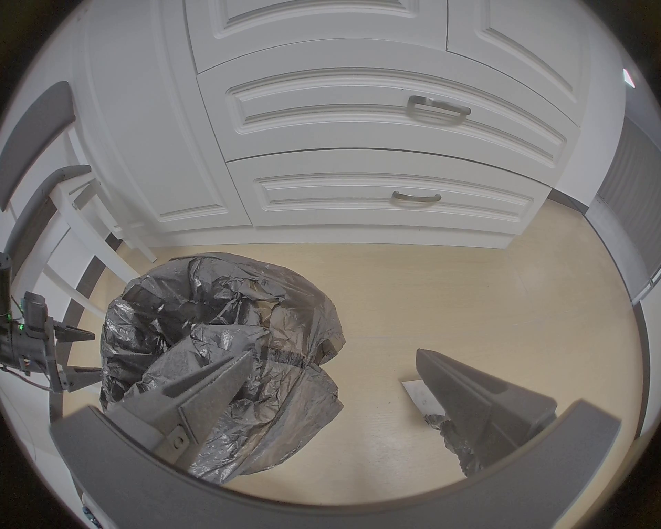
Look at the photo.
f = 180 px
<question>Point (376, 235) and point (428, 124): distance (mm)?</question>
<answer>288 millimeters</answer>
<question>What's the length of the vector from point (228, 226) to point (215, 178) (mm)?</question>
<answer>158 millimeters</answer>
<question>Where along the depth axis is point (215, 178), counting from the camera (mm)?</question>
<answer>334 millimeters</answer>
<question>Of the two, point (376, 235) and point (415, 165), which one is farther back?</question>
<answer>point (376, 235)</answer>
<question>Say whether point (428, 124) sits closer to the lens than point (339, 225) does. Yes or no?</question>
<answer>yes</answer>
